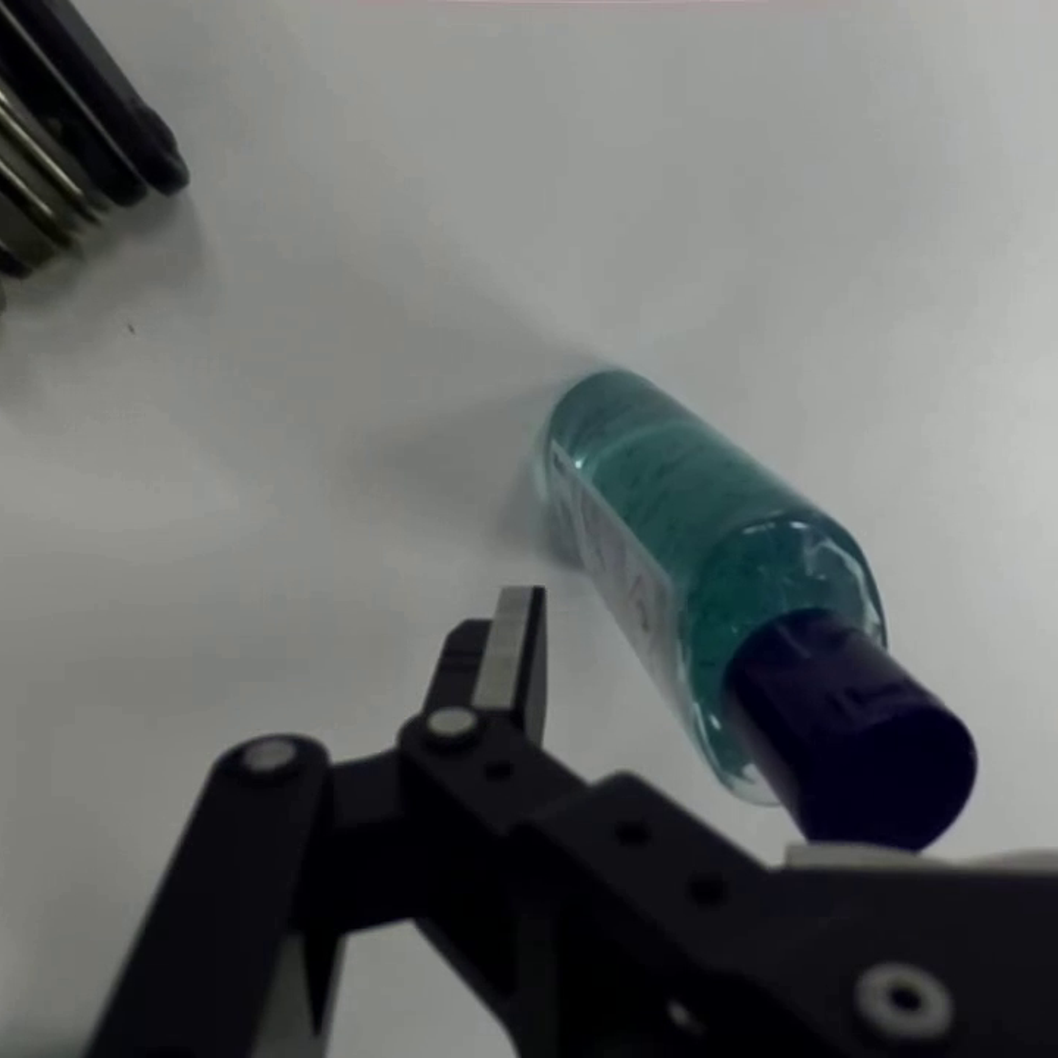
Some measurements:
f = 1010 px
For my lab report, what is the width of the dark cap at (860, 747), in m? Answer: roughly 0.022m
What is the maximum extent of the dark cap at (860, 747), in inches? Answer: I make the dark cap at (860, 747) about 1.3in.
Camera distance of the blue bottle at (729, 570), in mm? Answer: Approximately 138mm.
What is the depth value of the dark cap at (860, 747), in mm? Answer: Looks like 118mm.
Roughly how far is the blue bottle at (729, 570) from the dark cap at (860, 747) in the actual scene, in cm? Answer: ~3.1cm
